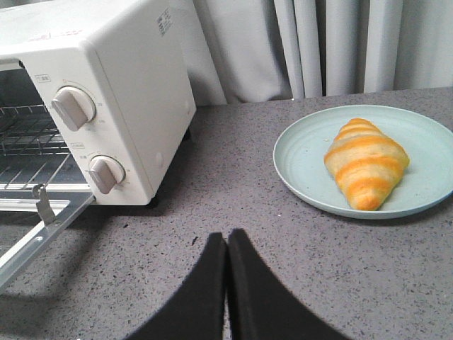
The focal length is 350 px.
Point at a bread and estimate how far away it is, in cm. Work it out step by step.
Pixel: (366, 162)
Edge pixels: (332, 143), (393, 189)
Span in the image = √((393 - 332)² + (189 - 143)²) = 76 px
Real span ≈ 7.8 cm
Depth = focal length · real span / span in the image = 350 · 7.8 / 76 = 35.9 cm
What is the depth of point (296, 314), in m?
0.067
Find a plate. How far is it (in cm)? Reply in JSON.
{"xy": [305, 152], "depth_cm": 44.5}
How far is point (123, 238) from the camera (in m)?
0.385
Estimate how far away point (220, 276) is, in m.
0.084
